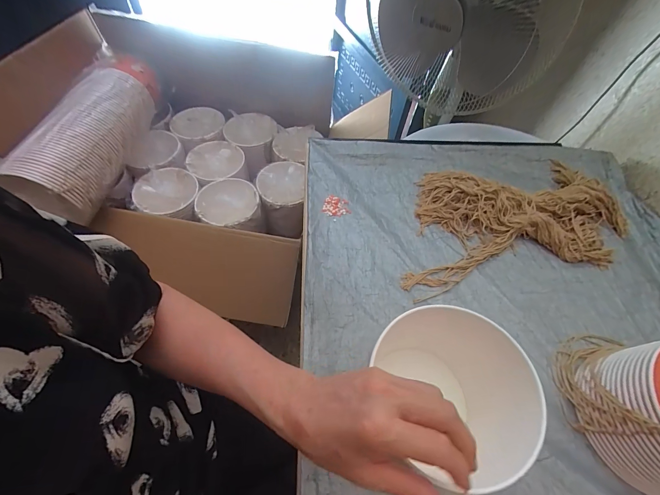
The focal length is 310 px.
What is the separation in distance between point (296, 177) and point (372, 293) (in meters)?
0.48

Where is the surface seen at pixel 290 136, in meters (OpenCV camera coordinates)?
(-0.118, -0.331, 0.911)

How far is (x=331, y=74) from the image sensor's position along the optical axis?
91.2 cm

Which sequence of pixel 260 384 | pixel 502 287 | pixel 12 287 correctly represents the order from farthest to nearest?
pixel 502 287 > pixel 260 384 > pixel 12 287

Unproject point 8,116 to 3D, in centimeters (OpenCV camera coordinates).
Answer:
(-87.0, -35.4, 83.1)

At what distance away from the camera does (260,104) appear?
3.707 ft

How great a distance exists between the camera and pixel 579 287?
0.52m

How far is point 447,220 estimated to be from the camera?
22.30 inches

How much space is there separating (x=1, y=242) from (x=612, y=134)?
1.08m

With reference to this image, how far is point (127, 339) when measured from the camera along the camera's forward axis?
28.7 cm

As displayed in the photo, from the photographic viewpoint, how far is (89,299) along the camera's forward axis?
256mm

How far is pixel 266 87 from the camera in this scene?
1.03m

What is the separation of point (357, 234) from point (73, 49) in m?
0.84

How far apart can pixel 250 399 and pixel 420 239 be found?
1.299 feet

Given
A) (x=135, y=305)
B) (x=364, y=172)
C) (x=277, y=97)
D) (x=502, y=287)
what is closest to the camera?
(x=135, y=305)

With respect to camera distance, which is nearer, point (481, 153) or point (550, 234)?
point (550, 234)

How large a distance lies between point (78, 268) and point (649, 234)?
89.7 cm

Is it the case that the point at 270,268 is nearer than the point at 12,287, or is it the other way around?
the point at 12,287

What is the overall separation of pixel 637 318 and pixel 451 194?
0.35 meters

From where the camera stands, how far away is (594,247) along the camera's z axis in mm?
536

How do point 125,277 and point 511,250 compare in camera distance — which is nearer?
point 125,277

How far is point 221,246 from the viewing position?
781 millimetres

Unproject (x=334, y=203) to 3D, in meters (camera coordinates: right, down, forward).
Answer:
(0.009, -0.082, 0.574)
